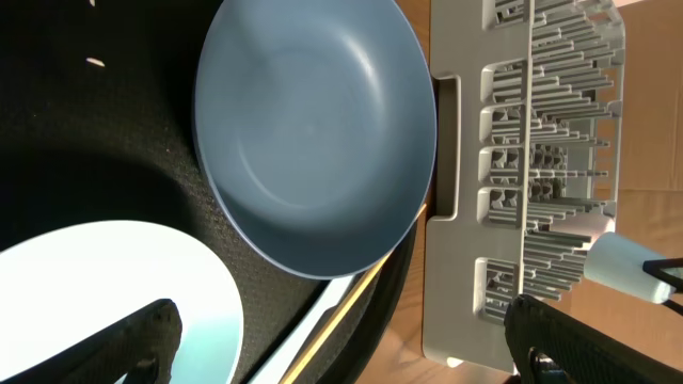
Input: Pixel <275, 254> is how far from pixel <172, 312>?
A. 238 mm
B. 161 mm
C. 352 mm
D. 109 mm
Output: D
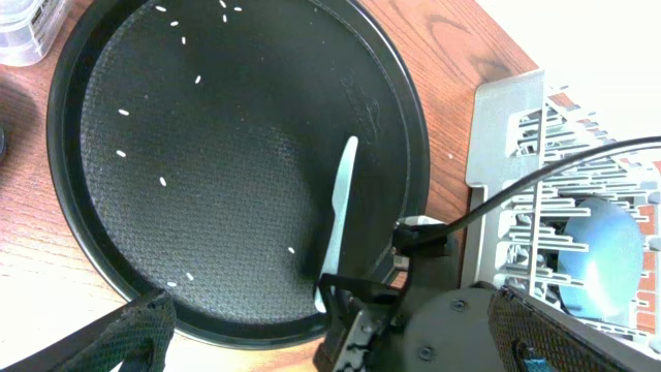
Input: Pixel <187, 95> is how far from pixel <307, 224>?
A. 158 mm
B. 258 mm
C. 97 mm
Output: A
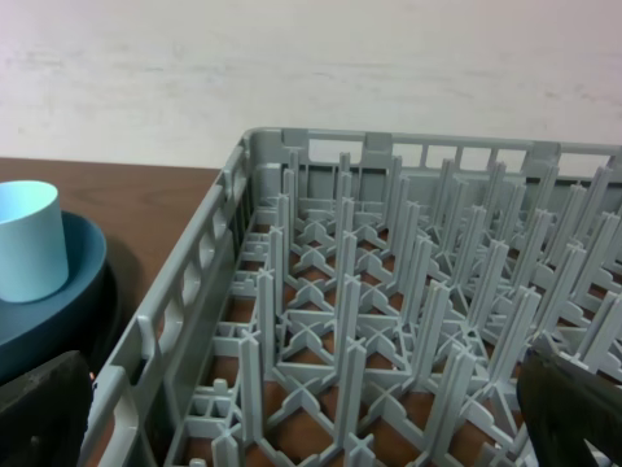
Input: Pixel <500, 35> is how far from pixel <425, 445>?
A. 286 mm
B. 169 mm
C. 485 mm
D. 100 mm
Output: C
